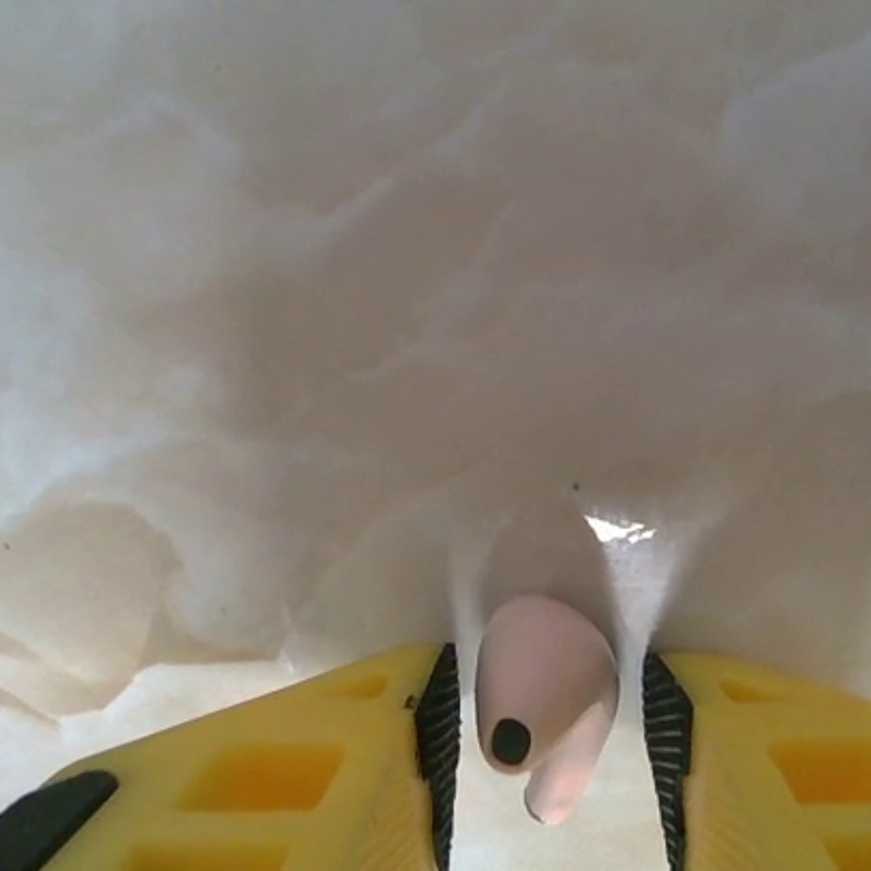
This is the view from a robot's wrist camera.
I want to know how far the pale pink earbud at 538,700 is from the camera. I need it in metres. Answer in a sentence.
The camera is 0.081 meters from the pale pink earbud at 538,700.
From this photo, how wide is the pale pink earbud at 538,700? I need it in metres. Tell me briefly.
Around 0.015 meters, I'd say.
